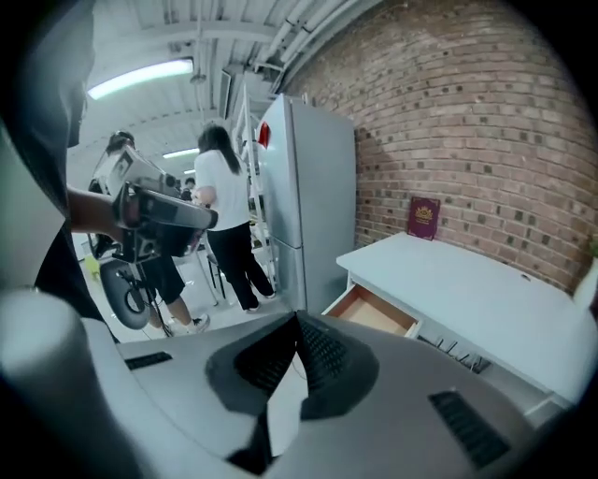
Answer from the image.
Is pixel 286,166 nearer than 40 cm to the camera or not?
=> no
